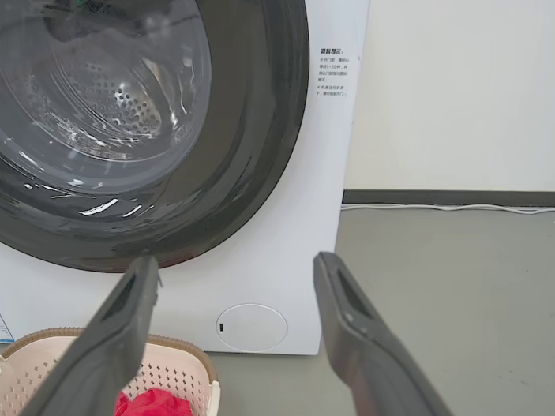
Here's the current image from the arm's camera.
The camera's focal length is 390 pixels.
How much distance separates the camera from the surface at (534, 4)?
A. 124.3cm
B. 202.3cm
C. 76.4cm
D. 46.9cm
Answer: C
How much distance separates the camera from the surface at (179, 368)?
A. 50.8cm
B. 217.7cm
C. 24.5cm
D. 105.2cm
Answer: A
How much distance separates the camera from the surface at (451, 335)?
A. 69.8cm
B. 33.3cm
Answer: A
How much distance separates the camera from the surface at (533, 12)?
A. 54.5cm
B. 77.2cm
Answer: B
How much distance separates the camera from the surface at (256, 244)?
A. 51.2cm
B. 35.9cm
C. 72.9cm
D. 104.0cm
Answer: A
